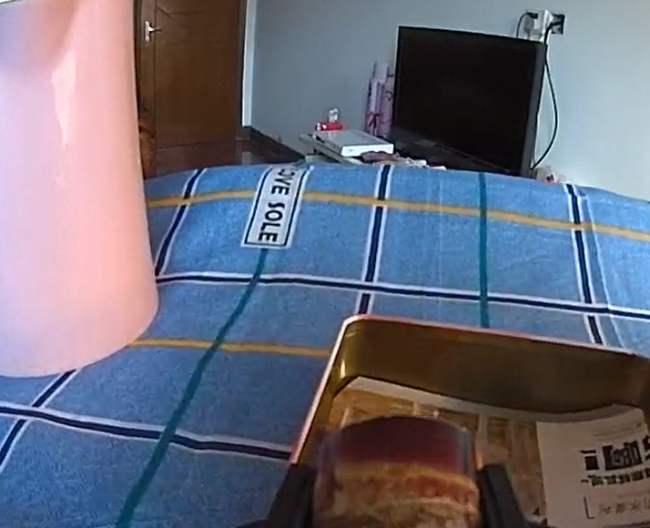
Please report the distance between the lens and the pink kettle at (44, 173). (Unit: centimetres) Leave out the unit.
25.3
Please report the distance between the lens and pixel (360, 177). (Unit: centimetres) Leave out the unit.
43.3
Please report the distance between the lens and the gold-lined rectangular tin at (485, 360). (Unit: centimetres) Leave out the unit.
25.0
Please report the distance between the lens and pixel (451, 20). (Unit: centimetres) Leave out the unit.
204.2
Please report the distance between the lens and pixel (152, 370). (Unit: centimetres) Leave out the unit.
28.8
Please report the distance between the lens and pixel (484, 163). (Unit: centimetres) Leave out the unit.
175.0
